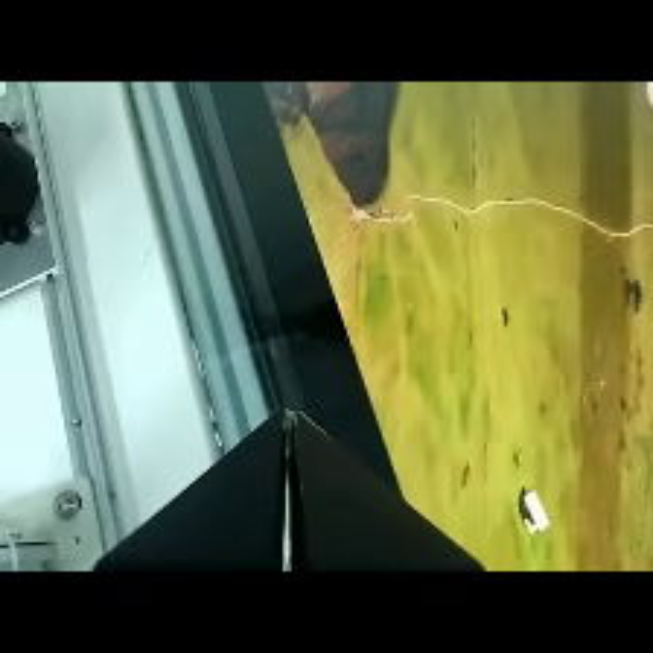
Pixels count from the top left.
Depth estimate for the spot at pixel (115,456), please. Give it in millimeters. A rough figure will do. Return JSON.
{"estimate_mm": 466}
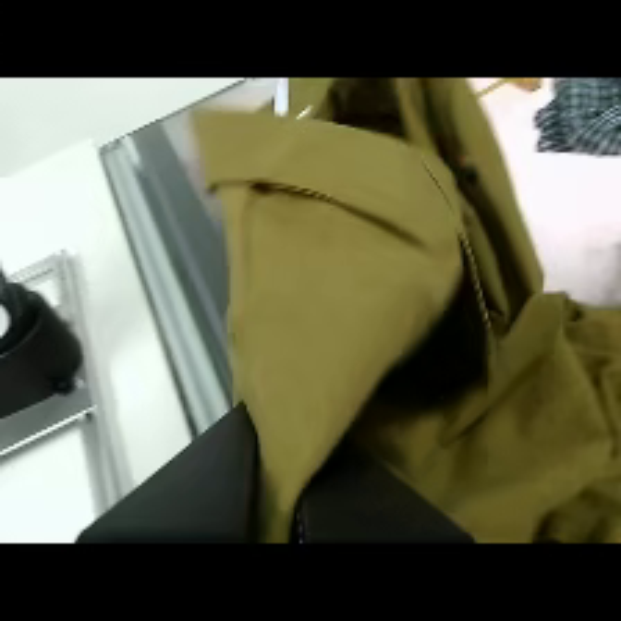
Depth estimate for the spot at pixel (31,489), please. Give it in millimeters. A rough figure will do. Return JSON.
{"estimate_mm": 590}
